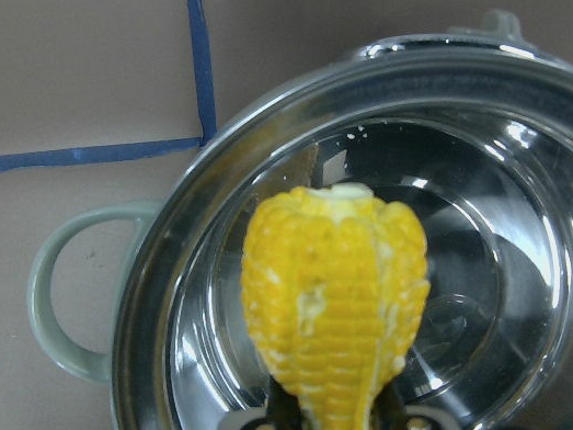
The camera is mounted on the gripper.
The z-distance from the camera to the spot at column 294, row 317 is 13.7 centimetres.
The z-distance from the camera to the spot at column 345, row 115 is 17.2 centimetres.
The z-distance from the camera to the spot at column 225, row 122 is 29.5 centimetres.
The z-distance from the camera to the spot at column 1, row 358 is 32.7 centimetres.
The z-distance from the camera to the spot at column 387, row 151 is 25.8 centimetres.
